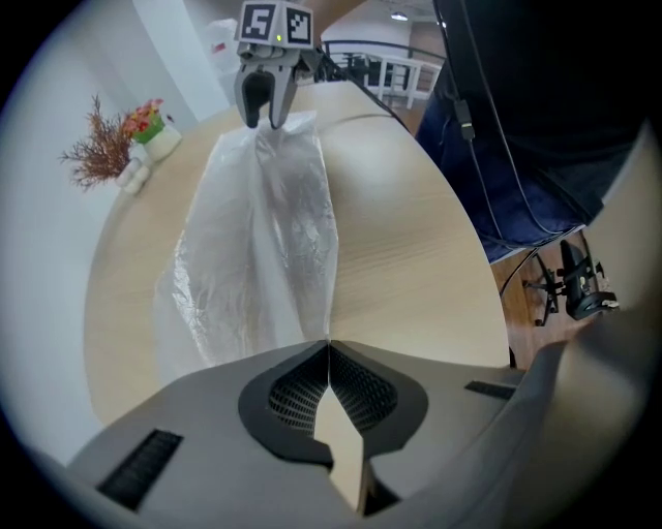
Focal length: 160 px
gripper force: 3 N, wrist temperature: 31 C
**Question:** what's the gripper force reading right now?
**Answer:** the gripper force reads 3 N.

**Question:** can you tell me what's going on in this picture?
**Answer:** a clear plastic bag is stretched out on a light wooden table between two grippers, with some plants off to the left and a person standing on the right.

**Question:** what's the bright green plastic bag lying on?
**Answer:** the bag is clear, not green, and it's on a table

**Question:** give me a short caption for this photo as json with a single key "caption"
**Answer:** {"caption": "two grippers and a clear plastic bag on a wooden table"}

**Question:** Given 20 cm, is the garbage bag at column 259, row 248 nearer the camera than that?
**Answer:** yes

